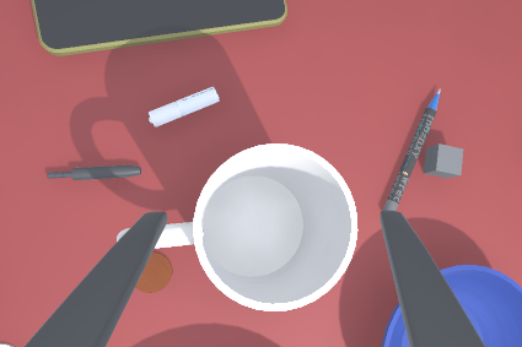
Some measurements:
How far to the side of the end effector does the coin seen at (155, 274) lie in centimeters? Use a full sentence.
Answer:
Relative to the jaws, the side-to-side position of the coin seen at (155, 274) is 8.5 centimetres to the left.
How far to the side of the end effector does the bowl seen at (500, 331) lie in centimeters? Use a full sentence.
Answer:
Relative to the jaws, the side-to-side position of the bowl seen at (500, 331) is 13.8 centimetres to the right.
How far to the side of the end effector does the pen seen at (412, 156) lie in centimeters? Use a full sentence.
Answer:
Relative to the jaws, the side-to-side position of the pen seen at (412, 156) is 8.0 centimetres to the right.
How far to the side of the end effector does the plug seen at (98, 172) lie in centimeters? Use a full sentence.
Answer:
Relative to the jaws, the side-to-side position of the plug seen at (98, 172) is 11.8 centimetres to the left.
